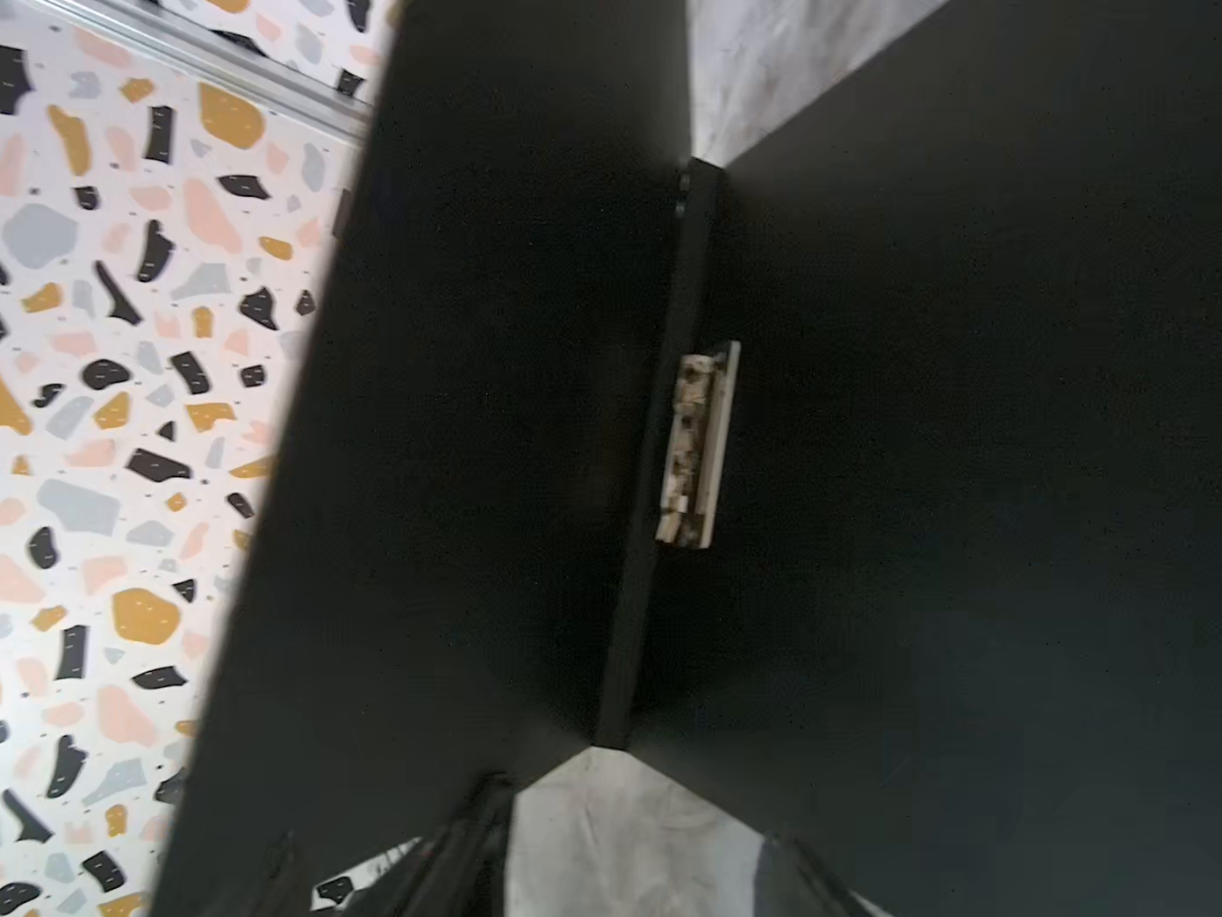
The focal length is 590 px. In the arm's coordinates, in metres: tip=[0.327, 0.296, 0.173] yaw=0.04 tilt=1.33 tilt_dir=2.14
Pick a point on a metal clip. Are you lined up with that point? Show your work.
Metal clip: pixel (708, 371)
Spot straight below the gripper: (1050, 864)
Error right in the picture ≈ -0.069 m
Error up in the picture ≈ 0.214 m
Picture right, in the arm's axes = (cos(yaw), sin(yaw)) = (cos(0.04), sin(0.04)) = (0.999, 0.040)
Picture up, in the arm's axes = (-sin(yaw), cos(yaw)) = (-0.040, 0.999)
Move = error right × picture right + error up × picture up = -0.069 × (0.999, 0.040) + 0.214 × (-0.040, 0.999) = (-0.077, 0.211) m
New position = tip + move = (0.327, 0.296) + (-0.077, 0.211) = (0.250, 0.507) m
Distance to move = √((-0.077)² + 0.211²) = 0.225 m
Lined up (within 0.02 m)? 0.225 ≥ 0.02, so no
